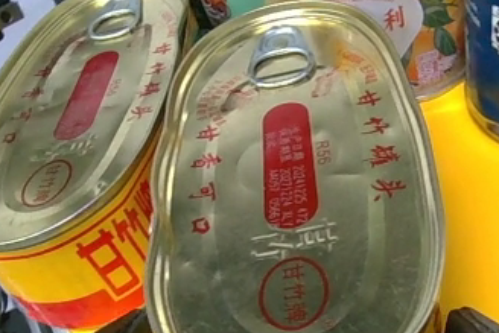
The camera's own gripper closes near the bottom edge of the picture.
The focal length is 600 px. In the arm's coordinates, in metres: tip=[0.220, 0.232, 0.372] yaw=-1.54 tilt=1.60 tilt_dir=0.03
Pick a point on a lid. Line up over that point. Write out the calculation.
Lid: at (64, 122)
Spot straight below the gripper: (302, 318)
Error right in the picture ≈ -0.072 m
Error up in the picture ≈ 0.068 m
Picture right, in the arm's axes = (cos(yaw), sin(yaw)) = (cos(-1.54), sin(-1.54)) = (0.031, -1.000)
Picture up, in the arm's axes = (-sin(yaw), cos(yaw)) = (1.000, 0.031)
Move = error right * picture right + error up * picture up = -0.072 * (0.031, -1.000) + 0.068 * (1.000, 0.031) = (0.066, 0.074) m
Goal = tip + move = (0.220, 0.232) + (0.066, 0.074) = (0.286, 0.306) m
Length of the move = sqrt(0.066^2 + 0.074^2) = 0.099 m
Lined up to begin with (within 0.02 m)? 0.099 >= 0.02, so no
